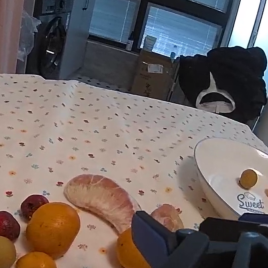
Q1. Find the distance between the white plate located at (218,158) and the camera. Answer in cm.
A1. The white plate located at (218,158) sits about 41.1 cm away.

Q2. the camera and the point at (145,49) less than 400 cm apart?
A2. yes

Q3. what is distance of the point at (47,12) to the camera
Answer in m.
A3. The point at (47,12) sits about 1.623 m away.

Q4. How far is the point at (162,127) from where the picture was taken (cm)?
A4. I'd estimate 50.3 cm.

